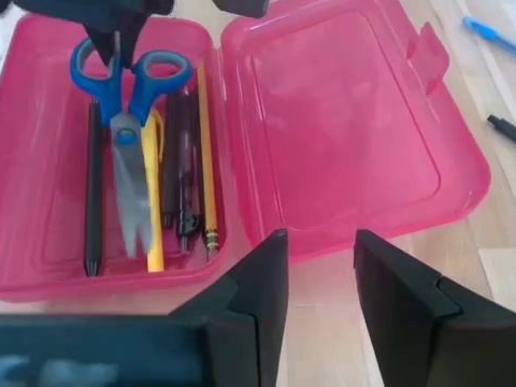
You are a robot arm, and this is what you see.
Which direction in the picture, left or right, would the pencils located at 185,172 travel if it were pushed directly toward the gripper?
Right
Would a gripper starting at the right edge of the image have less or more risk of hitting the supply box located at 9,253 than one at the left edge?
Less
